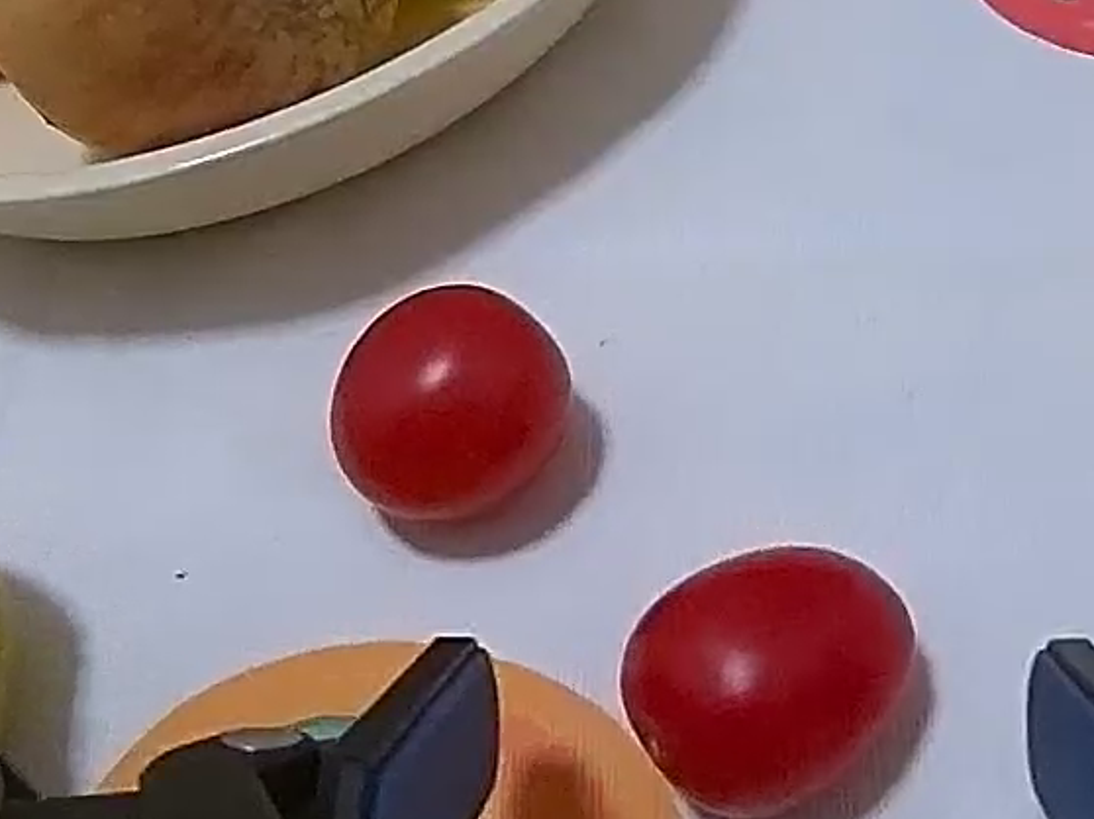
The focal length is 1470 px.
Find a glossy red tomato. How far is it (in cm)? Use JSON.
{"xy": [767, 678], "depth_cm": 15.8}
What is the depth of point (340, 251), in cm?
23.1
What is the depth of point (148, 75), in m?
0.195
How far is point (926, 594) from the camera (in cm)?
18.8
